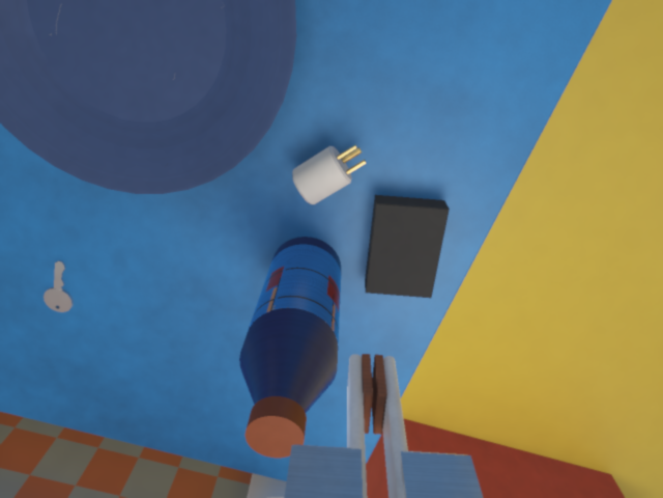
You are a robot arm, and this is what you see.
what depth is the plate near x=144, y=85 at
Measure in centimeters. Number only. 31.4
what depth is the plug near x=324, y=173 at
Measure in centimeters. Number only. 30.9
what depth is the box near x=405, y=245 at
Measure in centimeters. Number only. 34.3
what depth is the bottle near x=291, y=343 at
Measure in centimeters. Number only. 24.9
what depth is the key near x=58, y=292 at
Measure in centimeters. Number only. 39.7
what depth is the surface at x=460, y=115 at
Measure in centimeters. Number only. 31.8
